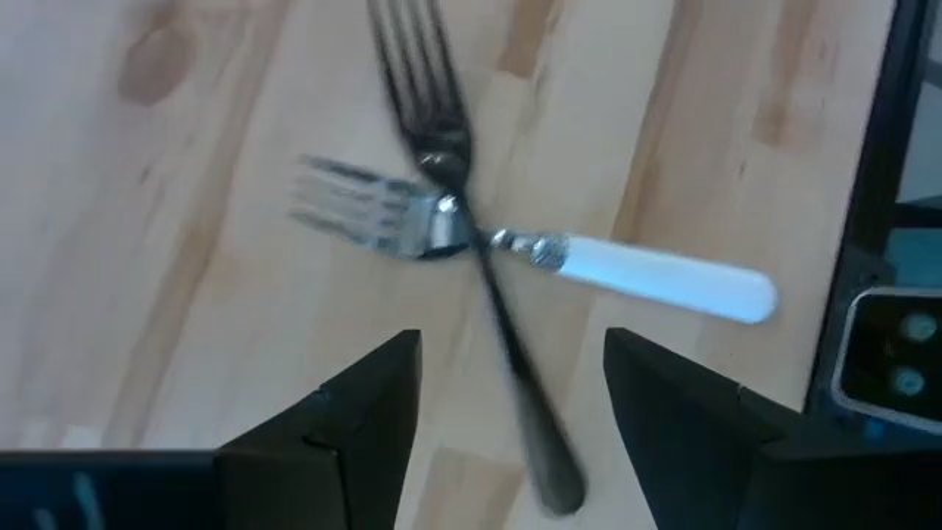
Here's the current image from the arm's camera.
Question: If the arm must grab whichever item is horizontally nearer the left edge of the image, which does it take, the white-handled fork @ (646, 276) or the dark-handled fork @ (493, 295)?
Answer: the dark-handled fork

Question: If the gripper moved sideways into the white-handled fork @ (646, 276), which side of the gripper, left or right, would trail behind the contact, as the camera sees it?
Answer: left

